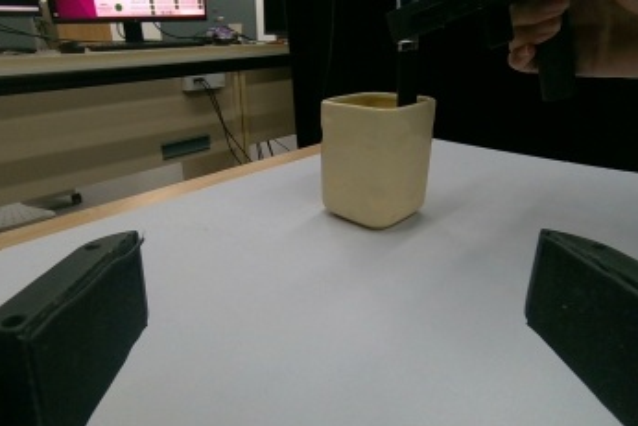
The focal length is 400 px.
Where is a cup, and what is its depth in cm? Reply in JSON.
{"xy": [377, 141], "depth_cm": 32.2}
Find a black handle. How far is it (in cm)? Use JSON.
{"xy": [555, 58], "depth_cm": 30.2}
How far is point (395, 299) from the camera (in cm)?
26.7
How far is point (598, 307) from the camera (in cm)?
7.2
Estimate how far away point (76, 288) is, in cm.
6.8
